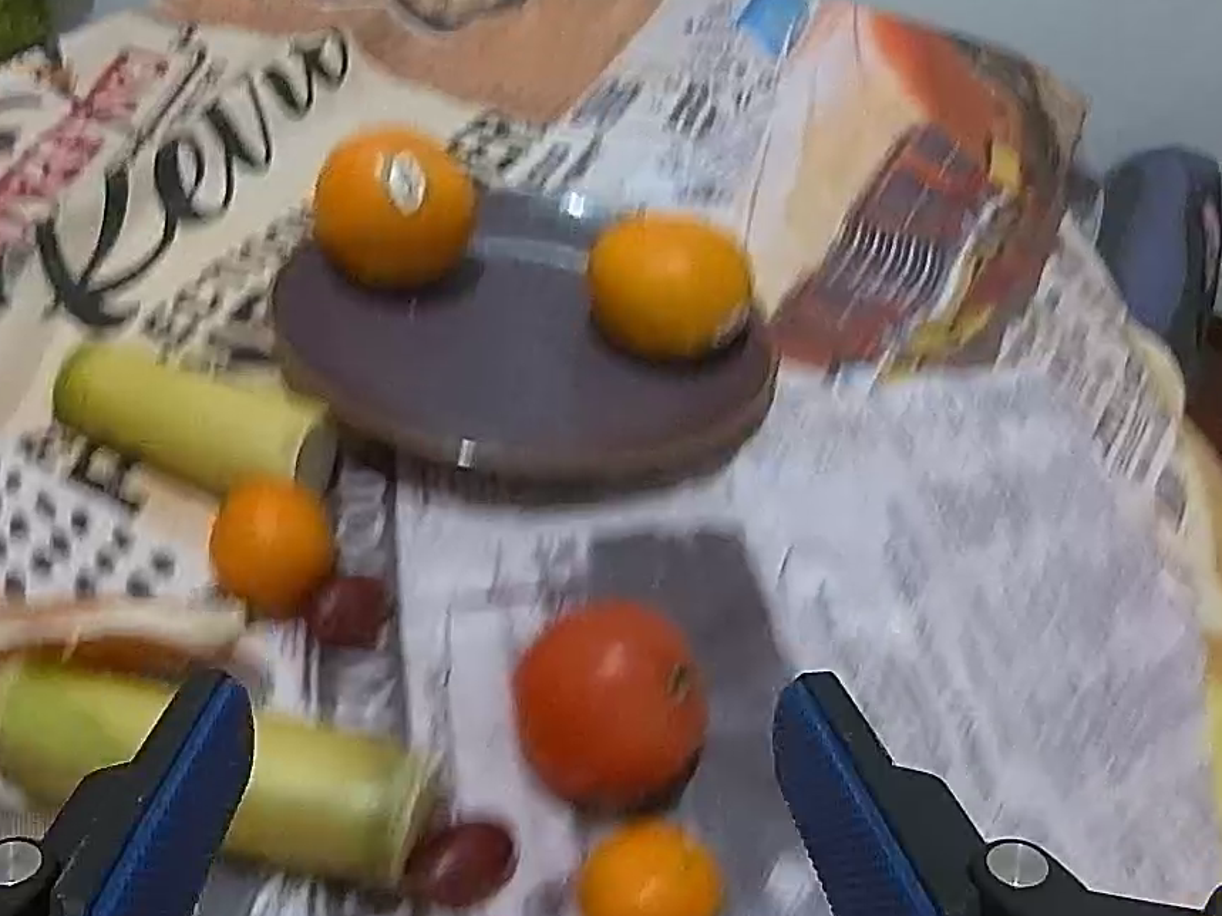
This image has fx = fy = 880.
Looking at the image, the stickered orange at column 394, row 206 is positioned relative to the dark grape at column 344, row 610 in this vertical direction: up.
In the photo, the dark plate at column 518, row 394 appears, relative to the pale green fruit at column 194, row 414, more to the right.
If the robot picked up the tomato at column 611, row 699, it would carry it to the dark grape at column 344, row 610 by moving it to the left in the frame.
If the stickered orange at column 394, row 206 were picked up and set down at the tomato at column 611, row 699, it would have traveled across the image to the right.
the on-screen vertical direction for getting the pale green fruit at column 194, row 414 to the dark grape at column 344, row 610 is down
